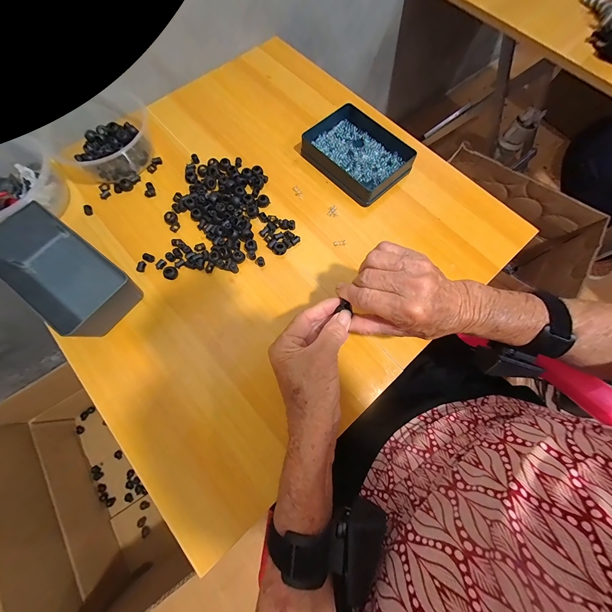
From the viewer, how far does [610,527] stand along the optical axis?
0.536ft

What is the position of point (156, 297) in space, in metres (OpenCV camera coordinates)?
(-0.200, -0.011, 0.350)

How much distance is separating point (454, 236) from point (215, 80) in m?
0.504

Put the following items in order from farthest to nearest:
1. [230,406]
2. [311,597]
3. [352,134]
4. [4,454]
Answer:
[4,454]
[352,134]
[230,406]
[311,597]

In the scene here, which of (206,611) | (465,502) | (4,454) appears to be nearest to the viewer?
(465,502)

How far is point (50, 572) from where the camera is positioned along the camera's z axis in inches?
19.56

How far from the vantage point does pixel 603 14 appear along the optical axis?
0.545m

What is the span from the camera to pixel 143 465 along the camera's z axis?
0.280 metres

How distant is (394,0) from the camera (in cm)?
64.7

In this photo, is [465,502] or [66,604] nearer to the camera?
[465,502]

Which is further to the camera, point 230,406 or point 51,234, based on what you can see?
point 51,234

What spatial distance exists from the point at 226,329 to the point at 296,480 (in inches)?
7.49

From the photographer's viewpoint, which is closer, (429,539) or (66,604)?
(429,539)

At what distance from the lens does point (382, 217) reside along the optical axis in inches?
15.25

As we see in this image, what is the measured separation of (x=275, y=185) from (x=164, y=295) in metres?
0.230

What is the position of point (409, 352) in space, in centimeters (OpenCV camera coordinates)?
(12.8, 5.8, 32.4)

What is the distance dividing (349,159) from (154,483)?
49.5 cm

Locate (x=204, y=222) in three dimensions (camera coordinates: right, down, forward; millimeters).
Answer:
(-146, -120, 378)

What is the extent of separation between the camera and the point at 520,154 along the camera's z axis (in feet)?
3.353

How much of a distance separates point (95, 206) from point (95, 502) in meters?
0.741

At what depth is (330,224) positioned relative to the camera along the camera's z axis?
38.4 cm

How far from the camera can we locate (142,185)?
0.406 metres

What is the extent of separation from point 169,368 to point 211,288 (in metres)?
0.113
